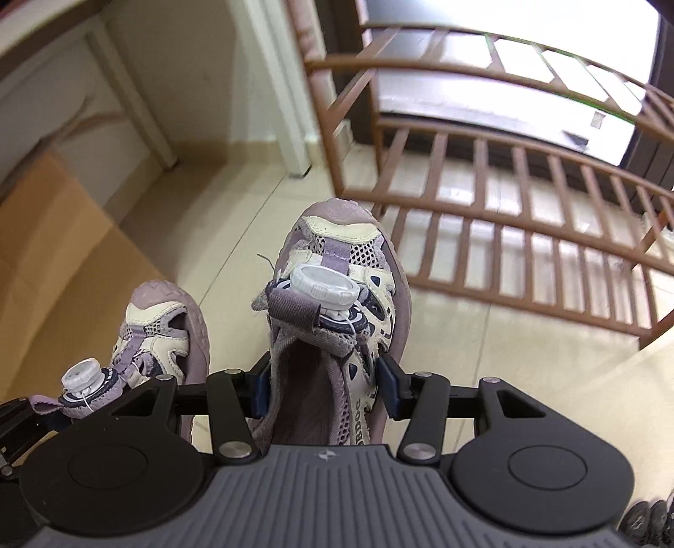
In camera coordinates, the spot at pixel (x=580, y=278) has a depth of 502 mm.
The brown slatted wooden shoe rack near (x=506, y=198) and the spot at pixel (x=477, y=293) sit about 342 mm from each other.
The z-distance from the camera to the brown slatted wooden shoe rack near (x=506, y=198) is 686 mm.
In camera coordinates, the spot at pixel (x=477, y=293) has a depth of 519 mm.
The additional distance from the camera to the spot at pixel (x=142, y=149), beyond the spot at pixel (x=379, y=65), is 722 mm.
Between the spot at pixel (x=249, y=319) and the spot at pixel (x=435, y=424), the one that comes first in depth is the spot at pixel (x=435, y=424).
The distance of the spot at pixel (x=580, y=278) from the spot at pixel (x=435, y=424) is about 671 mm.
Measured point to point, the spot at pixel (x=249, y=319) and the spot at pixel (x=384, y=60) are 545 mm apart.
